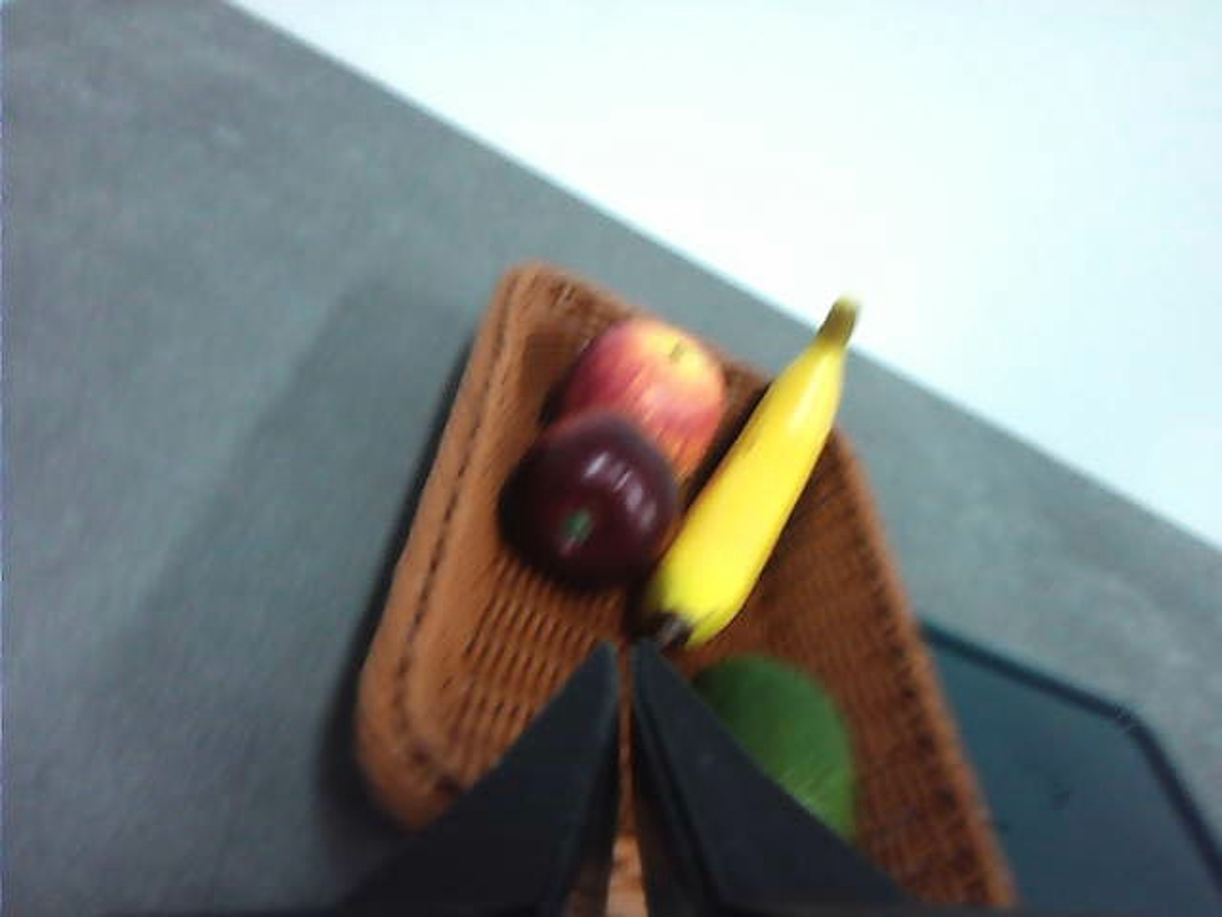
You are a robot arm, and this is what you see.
- Find the distance between the wicker basket at (482,639) and the banana at (707,574). In mm, please. Answer in a sentence.
- The vector from the wicker basket at (482,639) to the banana at (707,574) has a length of 85 mm.
- Give me the width of the red fruit at (592,495), please. In mm, please. Answer in a sentence.
- The red fruit at (592,495) measures 60 mm across.
- What's the camera's distance to the wicker basket? In mm, please. Answer in a sentence.
- Seen from the camera, the wicker basket lies at a depth of 293 mm.
